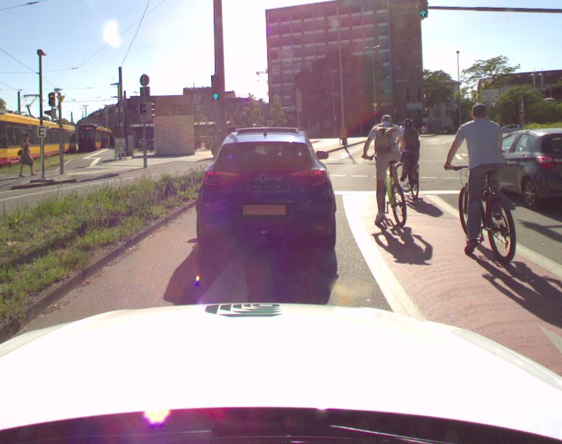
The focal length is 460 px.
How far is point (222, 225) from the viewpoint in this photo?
18.1 ft

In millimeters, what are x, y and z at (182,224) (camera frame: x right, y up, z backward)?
(-1693, -24, -7609)

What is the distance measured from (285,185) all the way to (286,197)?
0.47 feet

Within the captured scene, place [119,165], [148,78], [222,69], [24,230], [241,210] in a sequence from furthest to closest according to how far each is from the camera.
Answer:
[119,165] > [148,78] > [222,69] > [24,230] > [241,210]

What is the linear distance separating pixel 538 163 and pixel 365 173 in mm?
7250

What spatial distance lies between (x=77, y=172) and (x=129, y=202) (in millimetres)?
12917

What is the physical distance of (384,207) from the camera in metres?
8.41

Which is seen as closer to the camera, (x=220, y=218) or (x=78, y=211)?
(x=220, y=218)

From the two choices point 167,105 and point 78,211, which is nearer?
point 78,211

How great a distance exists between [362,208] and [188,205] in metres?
3.38

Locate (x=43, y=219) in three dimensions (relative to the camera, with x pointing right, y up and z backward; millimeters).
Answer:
(-3779, 23, -6988)

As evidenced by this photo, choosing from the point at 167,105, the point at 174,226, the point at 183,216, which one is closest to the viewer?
the point at 174,226

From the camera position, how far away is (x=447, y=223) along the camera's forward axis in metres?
7.79

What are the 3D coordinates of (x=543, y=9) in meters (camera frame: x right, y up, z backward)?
(8.59, 6.94, -15.00)

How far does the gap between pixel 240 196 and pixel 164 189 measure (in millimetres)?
4347

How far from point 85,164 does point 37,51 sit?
990 cm

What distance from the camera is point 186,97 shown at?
220ft

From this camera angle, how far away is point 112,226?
6.62 metres

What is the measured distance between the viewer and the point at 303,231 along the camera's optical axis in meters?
5.59

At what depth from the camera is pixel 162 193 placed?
30.5 feet

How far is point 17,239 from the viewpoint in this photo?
588 cm

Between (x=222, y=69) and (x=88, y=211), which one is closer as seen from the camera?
(x=88, y=211)

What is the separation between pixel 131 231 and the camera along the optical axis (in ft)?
21.1
